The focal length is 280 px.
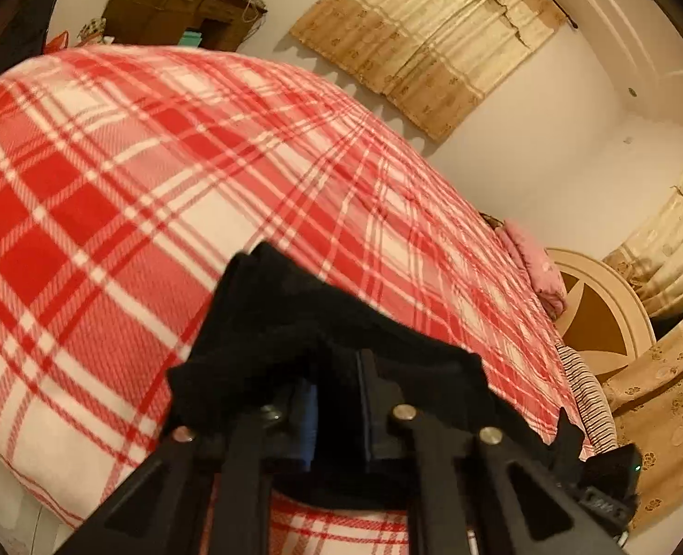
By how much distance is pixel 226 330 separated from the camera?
0.126 metres

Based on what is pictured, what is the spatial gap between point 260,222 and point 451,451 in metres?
0.176

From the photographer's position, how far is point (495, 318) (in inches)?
18.09

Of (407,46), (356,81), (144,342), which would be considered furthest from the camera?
(356,81)

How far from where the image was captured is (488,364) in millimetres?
326

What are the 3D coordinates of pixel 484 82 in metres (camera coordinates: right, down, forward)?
(1.072, -1.476, 1.550)

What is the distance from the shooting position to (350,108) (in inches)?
34.15

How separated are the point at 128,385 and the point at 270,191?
0.593ft

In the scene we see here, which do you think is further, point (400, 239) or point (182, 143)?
point (400, 239)

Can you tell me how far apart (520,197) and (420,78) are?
1.295 metres

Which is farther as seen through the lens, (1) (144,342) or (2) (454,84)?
(2) (454,84)

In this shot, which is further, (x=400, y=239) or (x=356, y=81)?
(x=356, y=81)

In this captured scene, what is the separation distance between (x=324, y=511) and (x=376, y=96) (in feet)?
7.493

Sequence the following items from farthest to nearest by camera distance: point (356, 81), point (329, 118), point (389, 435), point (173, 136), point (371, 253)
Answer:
point (356, 81) → point (329, 118) → point (371, 253) → point (173, 136) → point (389, 435)

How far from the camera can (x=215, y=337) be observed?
0.121 meters

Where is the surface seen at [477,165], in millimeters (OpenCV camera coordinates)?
(1110, -917, 1992)

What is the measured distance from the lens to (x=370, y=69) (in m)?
1.643

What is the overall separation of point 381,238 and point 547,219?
86.32 inches

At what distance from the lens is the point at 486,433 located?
63 mm

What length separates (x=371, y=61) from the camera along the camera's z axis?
1606 millimetres

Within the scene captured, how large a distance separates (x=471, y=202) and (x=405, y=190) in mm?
1977

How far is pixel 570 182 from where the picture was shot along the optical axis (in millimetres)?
1723

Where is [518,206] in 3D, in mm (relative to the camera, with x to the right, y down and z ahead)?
(1561, -637, 2092)
